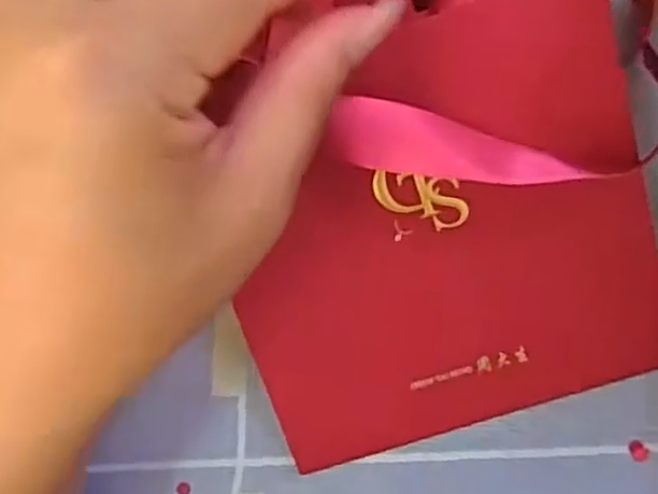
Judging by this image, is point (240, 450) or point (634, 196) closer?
point (634, 196)

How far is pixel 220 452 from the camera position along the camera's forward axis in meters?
0.279

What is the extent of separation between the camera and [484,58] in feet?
0.726

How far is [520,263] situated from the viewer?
248mm

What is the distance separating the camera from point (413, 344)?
259 millimetres

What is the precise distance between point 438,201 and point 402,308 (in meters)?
0.039

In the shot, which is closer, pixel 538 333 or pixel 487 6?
pixel 487 6

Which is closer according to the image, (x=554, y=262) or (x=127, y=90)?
(x=127, y=90)

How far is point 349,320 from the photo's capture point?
256 mm

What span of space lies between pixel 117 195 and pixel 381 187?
11.0cm

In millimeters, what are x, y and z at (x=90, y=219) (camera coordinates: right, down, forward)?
(-46, -5, 147)

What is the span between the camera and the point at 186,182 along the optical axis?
0.154 metres

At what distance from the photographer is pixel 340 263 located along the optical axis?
0.249 metres

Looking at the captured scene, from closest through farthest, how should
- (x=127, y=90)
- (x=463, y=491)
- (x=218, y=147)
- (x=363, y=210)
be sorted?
(x=127, y=90), (x=218, y=147), (x=363, y=210), (x=463, y=491)

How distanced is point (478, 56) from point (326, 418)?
0.133 metres

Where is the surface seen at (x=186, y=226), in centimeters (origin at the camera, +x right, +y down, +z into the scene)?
(-2.9, -0.4, 15.7)

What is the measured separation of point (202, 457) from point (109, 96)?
0.176m

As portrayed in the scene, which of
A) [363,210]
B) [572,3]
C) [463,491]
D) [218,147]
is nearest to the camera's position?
[218,147]

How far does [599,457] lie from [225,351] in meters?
0.139

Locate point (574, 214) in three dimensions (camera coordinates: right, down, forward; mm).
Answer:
(79, -10, 239)

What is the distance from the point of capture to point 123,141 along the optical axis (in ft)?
0.460

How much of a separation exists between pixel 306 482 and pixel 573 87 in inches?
6.46

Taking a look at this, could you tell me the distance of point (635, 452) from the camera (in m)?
0.261
